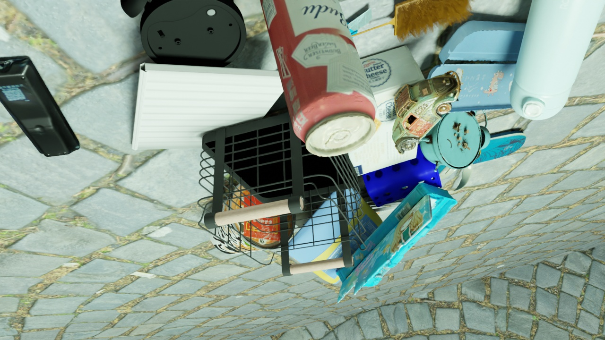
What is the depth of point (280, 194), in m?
0.503
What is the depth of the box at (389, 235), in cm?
70.2
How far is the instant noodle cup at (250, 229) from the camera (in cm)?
74.1
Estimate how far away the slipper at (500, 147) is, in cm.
80.7
